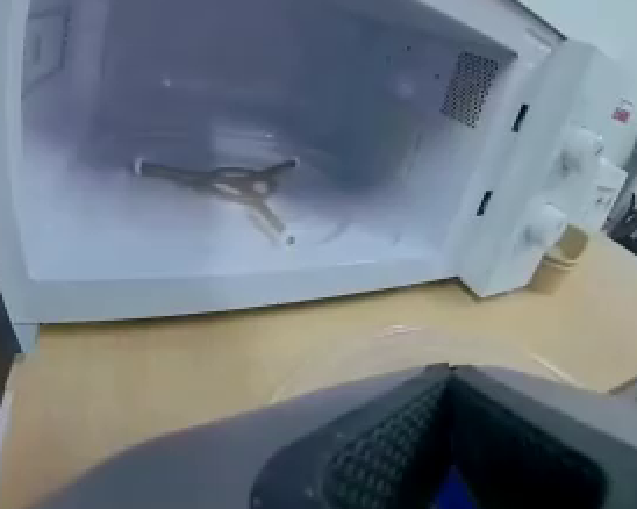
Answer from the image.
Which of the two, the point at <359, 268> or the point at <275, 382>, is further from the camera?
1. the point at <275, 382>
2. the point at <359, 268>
2
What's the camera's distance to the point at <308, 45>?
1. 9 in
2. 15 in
2
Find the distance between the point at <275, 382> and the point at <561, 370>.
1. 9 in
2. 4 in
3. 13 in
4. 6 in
1
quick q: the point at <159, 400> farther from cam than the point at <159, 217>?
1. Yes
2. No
2
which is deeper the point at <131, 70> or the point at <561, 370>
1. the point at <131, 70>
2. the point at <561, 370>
1
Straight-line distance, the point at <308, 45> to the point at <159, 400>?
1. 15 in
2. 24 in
1
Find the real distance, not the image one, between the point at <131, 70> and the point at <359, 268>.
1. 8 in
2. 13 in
2
